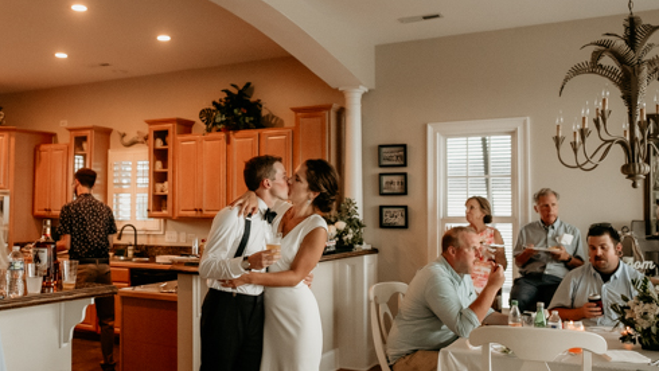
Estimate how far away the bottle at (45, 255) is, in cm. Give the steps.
Endpoints: (45, 219), (48, 292)
True span ~ 32.6 cm
Span in pixels = sqrt((48 - 45)**2 + (292 - 219)**2) = 73 px
Focal length ~ 670 px
Distance from the camera = focal length * true span / span in pixels = 670 * 32.6 / 73 = 299.2 cm
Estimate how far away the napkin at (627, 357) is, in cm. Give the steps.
Endpoints: (605, 356), (651, 359)
True span ~ 20.2 cm
Span in pixels = sqrt((651 - 605)**2 + (359 - 356)**2) = 46 px
Distance from the camera = focal length * true span / span in pixels = 670 * 20.2 / 46 = 294.2 cm
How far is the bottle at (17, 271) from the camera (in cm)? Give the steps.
Endpoints: (16, 245), (16, 297)
True span ~ 21.3 cm
Span in pixels = 297 - 245 = 52 px
Distance from the camera = focal length * true span / span in pixels = 670 * 21.3 / 52 = 274.4 cm
